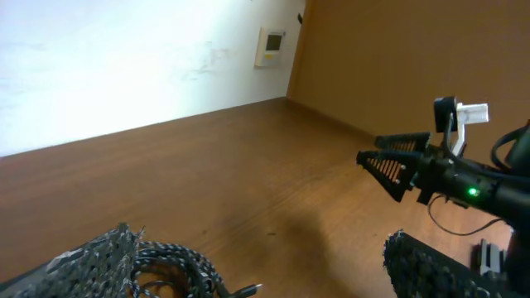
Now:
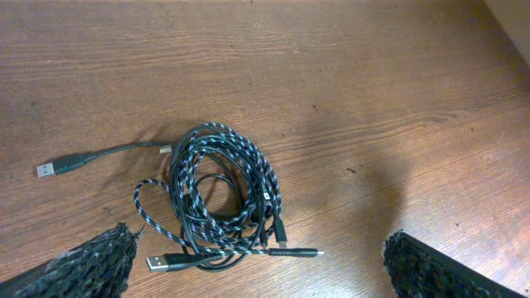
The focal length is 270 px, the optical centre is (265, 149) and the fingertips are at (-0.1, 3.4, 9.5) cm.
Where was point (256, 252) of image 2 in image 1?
out of view
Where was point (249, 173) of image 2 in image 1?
[184, 265]
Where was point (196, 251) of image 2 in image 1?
out of view
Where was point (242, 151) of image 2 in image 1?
[172, 252]
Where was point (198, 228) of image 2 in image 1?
out of view
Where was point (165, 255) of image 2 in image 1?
out of view
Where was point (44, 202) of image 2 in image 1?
out of view
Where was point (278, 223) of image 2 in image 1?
[223, 292]
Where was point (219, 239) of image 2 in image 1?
out of view
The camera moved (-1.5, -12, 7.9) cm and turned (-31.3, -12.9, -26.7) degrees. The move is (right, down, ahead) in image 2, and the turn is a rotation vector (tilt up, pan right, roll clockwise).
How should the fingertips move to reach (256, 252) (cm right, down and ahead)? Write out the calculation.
In image 1: out of view, so can't triangulate
Depth by eye ≈ 23.7 cm
Right of the camera = (x - centre x) × depth / focal length = (256 - 265) × 23.7 / 270 = -0.8 cm
Down from the camera = (y - centre y) × depth / focal length = (252 - 149) × 23.7 / 270 = 9.0 cm
Offset = (right, down, depth) - fingertips = (-0.8, 9.0, 23.7) - (-0.1, 3.4, 9.5) = (-0.7, 5.6, 14.2) cm
Would the fingertips close on that exact spot? no
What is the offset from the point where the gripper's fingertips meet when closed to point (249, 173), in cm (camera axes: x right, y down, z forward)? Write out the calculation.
In image 1: (184, 265)
Lens distortion: small
Corrected for the turn = (184, 265) rotated by (31.3, 12.9, 26.7) degrees = (242, 83)
Parallax in y = 83 - 173 = -90 px
Pixels from centre = 83 - 149 = -66 px
Depth = (focal length × move down - pixels from centre × move ahead) / parallax = (270 × (-12) - (-66) × 7.9) / (-90) = (-3240 - (-521.4)) / (-90) = -2718.6 / (-90) = 30.2 cm
Right of the camera = (x - centre x) × depth / focal length = (249 - 265) × 30.2 / 270 = -1.8 cm
Down from the camera = (y - centre y) × depth / focal length = (173 - 149) × 30.2 / 270 = 2.7 cm
Offset = (right, down, depth) - fingertips = (-1.8, 2.7, 30.2) - (-0.1, 3.4, 9.5) = (-1.7, -0.7, 20.7) cm
Would the fingertips close on that exact spot? no
